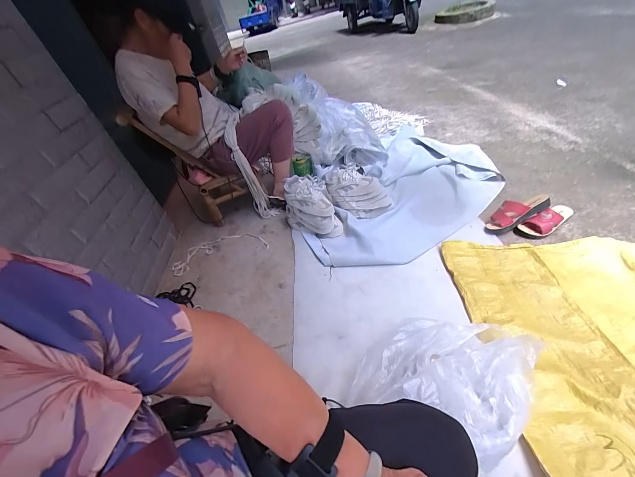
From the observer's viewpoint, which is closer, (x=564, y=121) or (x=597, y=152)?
(x=597, y=152)

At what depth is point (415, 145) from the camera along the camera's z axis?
61.36 inches

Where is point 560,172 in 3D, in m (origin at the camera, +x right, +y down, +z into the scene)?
(1.137, -0.307, 1.311)

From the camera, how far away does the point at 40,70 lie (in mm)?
845

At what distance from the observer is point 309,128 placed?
1.270 metres

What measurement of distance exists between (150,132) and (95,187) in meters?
0.295

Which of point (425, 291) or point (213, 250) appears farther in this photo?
point (213, 250)

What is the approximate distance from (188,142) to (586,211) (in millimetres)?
1607

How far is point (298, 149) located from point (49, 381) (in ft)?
4.283

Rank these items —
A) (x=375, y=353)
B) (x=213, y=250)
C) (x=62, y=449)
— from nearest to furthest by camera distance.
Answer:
(x=62, y=449) → (x=375, y=353) → (x=213, y=250)

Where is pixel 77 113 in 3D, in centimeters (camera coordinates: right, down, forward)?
(-80.2, -41.6, 93.8)

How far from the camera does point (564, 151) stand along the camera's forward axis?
4.813 feet

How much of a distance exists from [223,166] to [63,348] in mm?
1153

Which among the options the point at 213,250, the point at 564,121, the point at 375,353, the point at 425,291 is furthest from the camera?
the point at 564,121

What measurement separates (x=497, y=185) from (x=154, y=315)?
1.452 meters

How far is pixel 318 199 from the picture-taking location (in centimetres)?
113.9

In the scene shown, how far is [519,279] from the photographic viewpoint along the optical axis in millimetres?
904

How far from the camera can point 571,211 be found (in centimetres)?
107.9

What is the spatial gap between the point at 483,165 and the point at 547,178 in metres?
0.269

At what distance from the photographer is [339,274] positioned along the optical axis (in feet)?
3.418

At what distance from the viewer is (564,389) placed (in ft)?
2.168

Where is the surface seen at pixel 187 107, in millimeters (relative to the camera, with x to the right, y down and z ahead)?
(-491, -495, 1059)
